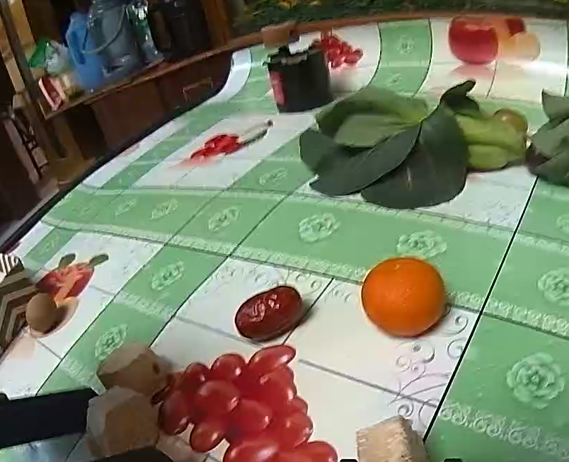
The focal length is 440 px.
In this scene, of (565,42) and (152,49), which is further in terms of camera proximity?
(152,49)

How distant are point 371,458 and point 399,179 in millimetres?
174

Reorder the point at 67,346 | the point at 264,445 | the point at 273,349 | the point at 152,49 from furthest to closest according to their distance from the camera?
1. the point at 152,49
2. the point at 67,346
3. the point at 273,349
4. the point at 264,445

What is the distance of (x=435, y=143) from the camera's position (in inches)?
9.22

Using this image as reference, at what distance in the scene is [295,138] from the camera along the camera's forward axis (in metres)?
0.36

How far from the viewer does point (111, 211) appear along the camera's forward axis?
14.17 inches

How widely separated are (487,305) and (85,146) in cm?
220.1

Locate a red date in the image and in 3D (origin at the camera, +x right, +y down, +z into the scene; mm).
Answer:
(269,313), at (-6, 32, 169)

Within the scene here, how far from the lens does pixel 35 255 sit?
0.35m

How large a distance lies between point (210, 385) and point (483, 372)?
10.5 centimetres

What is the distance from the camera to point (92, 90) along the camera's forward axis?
1.60 m

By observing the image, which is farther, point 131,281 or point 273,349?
point 131,281

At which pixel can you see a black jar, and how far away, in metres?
[299,78], 0.398 metres

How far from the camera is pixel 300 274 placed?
0.20 metres

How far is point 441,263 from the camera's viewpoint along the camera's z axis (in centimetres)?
18.4

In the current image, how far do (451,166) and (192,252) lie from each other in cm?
15.5

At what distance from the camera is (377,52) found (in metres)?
0.45

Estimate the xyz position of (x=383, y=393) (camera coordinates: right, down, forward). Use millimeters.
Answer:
(33, 55, 137)

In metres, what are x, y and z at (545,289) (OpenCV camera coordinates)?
(0.106, 0.019, 0.155)
